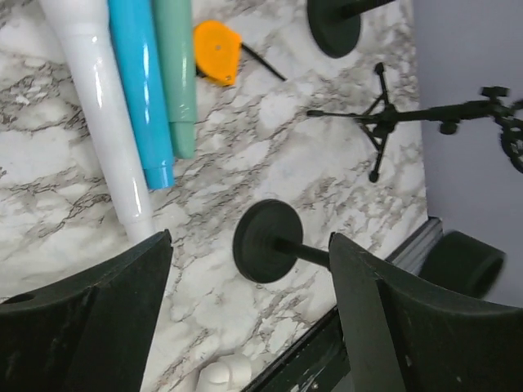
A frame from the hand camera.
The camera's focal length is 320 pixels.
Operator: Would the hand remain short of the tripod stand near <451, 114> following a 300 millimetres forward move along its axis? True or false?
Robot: false
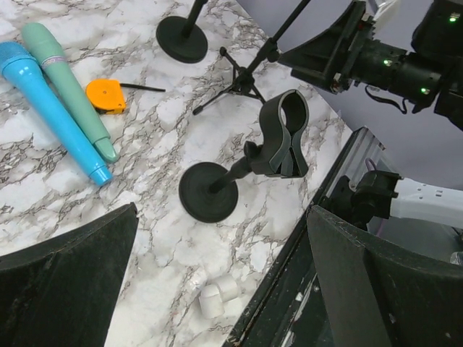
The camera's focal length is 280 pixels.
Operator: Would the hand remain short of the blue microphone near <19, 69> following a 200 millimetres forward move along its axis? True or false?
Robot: true
